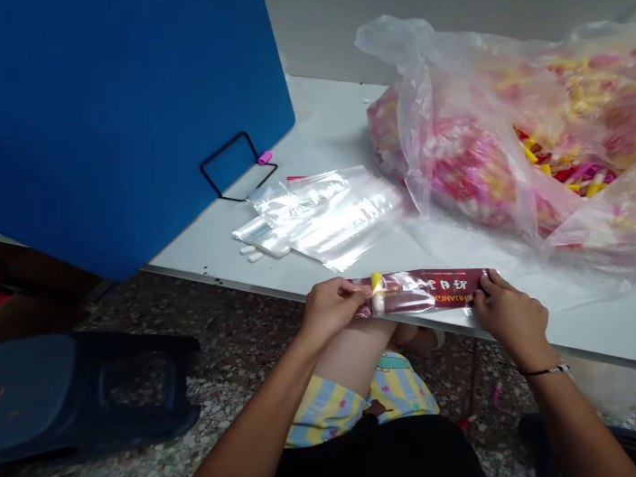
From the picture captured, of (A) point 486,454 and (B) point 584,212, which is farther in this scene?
(A) point 486,454

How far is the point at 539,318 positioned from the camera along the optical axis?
11.29 inches

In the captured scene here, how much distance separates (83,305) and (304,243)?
1207 millimetres

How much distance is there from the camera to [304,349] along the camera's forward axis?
0.909 ft

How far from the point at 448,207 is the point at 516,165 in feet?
0.41

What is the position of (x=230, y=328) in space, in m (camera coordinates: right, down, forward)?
(-0.309, 0.431, 1.056)

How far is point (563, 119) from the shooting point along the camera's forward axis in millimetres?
470

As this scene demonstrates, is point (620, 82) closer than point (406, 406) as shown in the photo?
No

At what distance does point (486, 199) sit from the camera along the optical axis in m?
0.42

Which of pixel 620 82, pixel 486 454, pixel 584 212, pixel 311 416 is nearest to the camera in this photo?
pixel 311 416

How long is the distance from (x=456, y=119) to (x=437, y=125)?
0.125 feet

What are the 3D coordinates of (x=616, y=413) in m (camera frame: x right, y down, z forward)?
(0.858, 0.668, 0.617)

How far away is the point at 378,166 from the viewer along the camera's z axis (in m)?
0.59

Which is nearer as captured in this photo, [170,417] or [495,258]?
[495,258]

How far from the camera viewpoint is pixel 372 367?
0.39 m

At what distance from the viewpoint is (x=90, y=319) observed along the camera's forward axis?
118.4 centimetres

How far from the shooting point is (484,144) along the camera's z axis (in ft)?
1.34

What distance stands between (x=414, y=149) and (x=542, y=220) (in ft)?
0.82

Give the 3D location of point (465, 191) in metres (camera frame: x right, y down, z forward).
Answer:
(0.231, -0.100, 0.427)

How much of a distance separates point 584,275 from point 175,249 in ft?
2.05

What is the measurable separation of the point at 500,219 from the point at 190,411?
1.09m

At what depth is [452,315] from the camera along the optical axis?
0.35 m

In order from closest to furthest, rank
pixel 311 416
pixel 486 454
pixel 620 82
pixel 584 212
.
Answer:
pixel 311 416 → pixel 584 212 → pixel 620 82 → pixel 486 454
